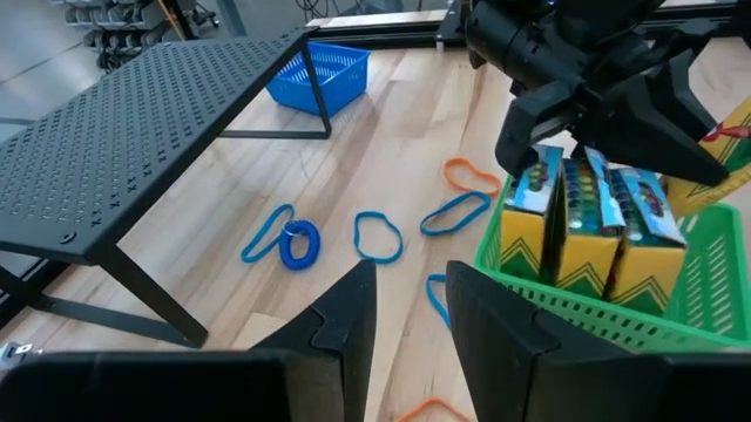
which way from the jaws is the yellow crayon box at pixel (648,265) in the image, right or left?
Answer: Right.
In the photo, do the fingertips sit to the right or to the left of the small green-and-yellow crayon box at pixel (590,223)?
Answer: Left.
